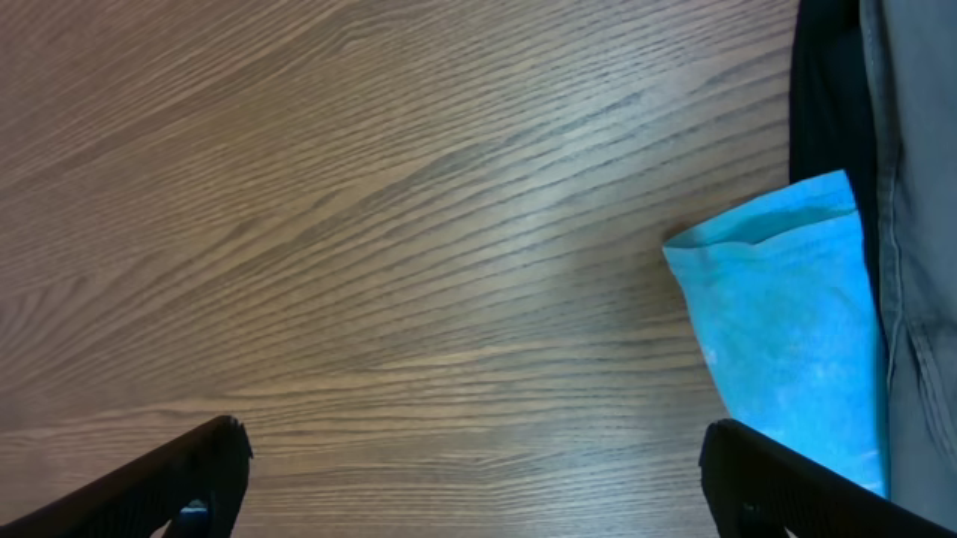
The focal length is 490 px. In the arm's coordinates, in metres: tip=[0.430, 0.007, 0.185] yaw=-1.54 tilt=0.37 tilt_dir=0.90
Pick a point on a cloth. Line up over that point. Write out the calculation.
Cloth: at (766, 263)
Spot straight below the gripper: (572, 265)
Offset right in the picture ≈ 0.095 m
Offset up in the picture ≈ 0.009 m
Picture right, in the arm's axes = (cos(yaw), sin(yaw)) = (cos(-1.54), sin(-1.54)) = (0.031, -1.000)
Picture up, in the arm's axes = (-sin(yaw), cos(yaw)) = (1.000, 0.031)
Move = offset right × picture right + offset up × picture up = 0.095 × (0.031, -1.000) + 0.009 × (1.000, 0.031) = (0.012, -0.095) m
Goal = tip + move = (0.430, 0.007) + (0.012, -0.095) = (0.442, -0.088) m
Length of the move = √(0.012² + (-0.095)²) = 0.096 m
Lined up before moving (within 0.02 m)? 0.096 ≥ 0.02, so no
